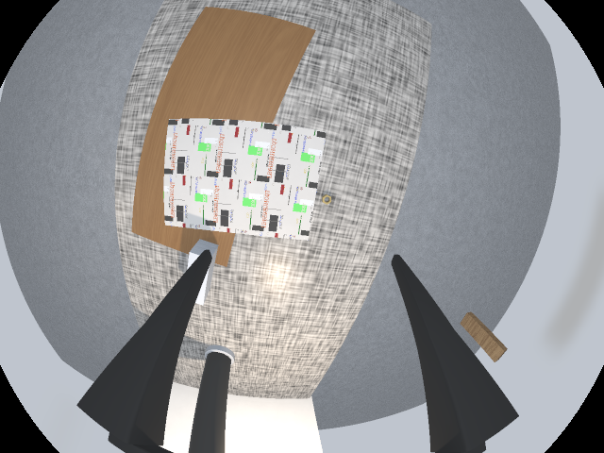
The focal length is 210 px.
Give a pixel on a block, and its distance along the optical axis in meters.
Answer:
(192, 256), 0.327 meters

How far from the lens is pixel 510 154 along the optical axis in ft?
3.98

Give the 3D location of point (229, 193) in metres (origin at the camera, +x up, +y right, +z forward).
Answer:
(0.059, -0.131, 0.358)

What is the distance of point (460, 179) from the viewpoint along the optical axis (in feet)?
4.03

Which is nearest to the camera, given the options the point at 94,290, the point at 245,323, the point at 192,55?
the point at 192,55

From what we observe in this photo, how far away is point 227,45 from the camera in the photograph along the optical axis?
259 millimetres

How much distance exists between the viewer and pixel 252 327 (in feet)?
1.55

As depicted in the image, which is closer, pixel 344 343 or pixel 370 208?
pixel 370 208

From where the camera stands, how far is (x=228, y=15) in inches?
9.09

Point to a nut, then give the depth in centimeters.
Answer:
(324,197), 37.4 centimeters

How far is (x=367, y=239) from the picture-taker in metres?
0.42

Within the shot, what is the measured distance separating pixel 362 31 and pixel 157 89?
16.61 inches

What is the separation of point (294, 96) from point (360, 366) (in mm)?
2399

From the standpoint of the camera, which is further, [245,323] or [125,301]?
[125,301]

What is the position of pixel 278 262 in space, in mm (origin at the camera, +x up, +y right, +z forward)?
(-74, -47, 417)

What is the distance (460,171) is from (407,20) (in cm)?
134.3

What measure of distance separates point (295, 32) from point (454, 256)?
1920mm

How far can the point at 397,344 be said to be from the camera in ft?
5.85

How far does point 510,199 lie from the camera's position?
1388 mm
